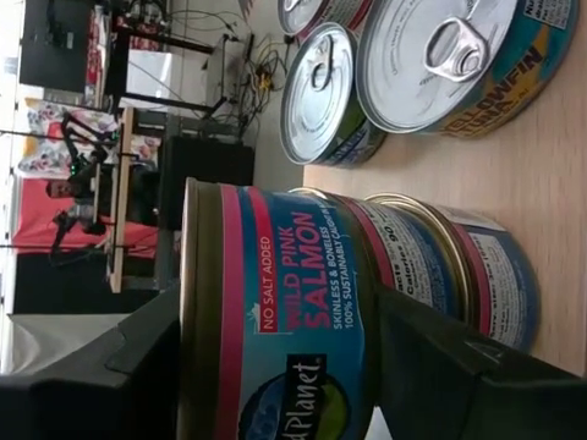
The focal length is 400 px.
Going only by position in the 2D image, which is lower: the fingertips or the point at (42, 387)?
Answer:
The point at (42, 387).
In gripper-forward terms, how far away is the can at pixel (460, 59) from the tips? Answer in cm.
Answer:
6.8 centimeters.
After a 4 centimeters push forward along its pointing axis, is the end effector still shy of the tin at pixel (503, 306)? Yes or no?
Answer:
No.
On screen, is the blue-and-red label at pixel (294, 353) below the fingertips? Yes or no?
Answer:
Yes.
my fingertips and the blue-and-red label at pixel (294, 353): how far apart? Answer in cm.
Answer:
2.9 centimeters.
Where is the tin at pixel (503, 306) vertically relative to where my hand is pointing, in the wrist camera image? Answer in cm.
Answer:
Down 1.9 centimeters.
